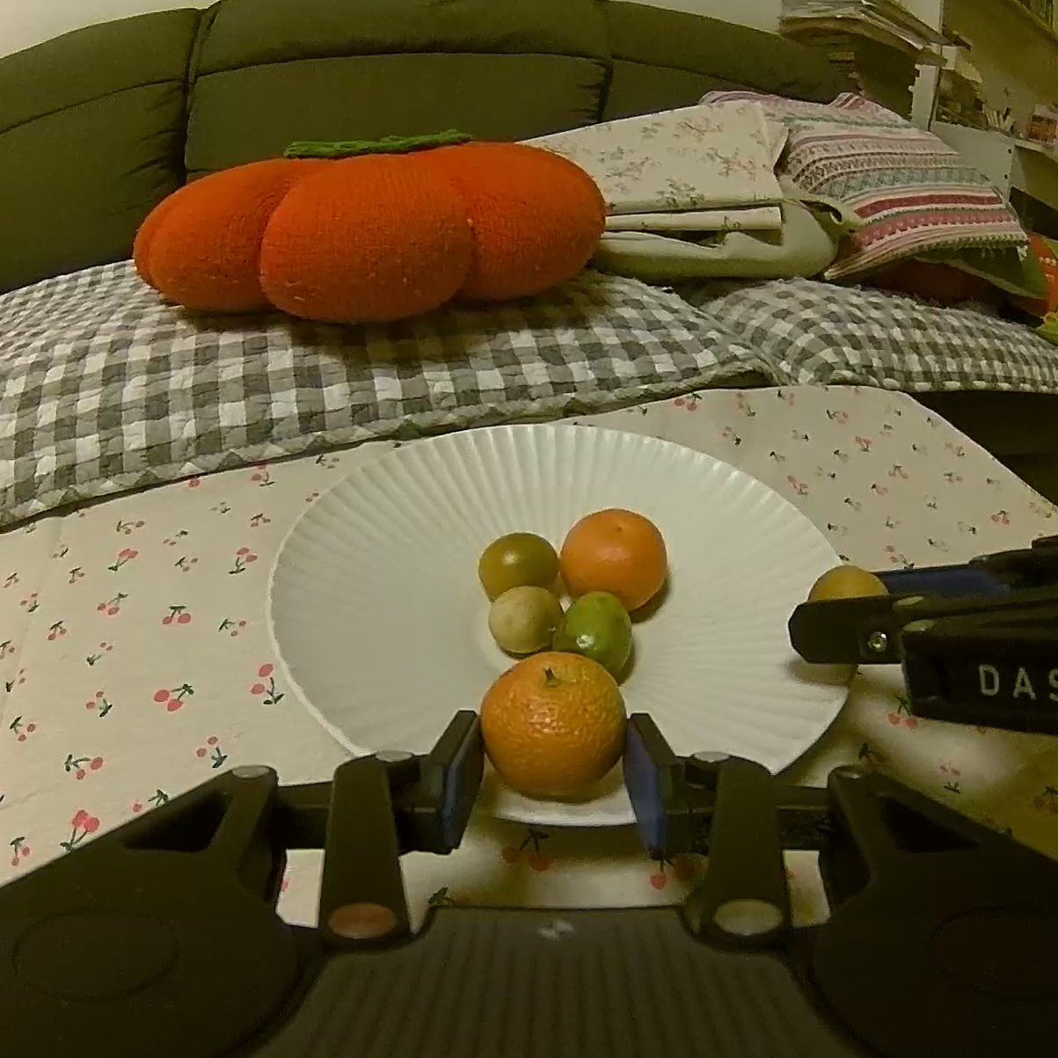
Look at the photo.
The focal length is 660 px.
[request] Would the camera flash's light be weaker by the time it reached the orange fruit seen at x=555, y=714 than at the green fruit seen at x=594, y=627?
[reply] No
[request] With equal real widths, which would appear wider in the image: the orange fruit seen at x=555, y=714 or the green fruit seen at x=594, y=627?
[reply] The orange fruit
